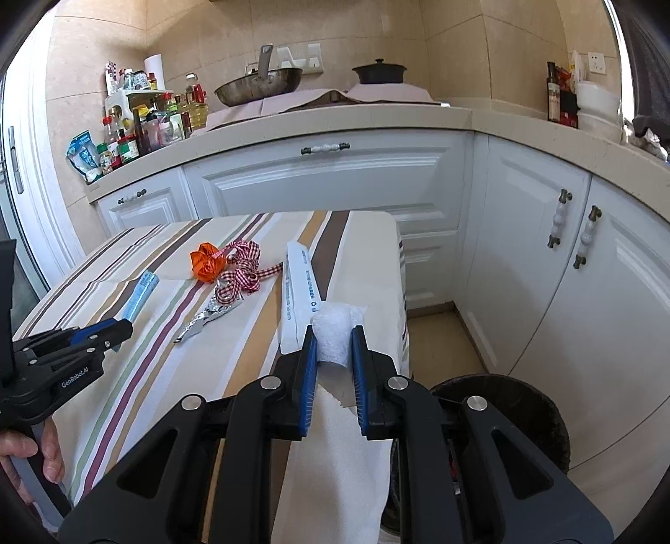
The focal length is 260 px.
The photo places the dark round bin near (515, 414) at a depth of 29 cm.
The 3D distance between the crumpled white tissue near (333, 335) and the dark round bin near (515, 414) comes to 40 cm.
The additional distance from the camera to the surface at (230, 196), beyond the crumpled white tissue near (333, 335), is 52 cm.
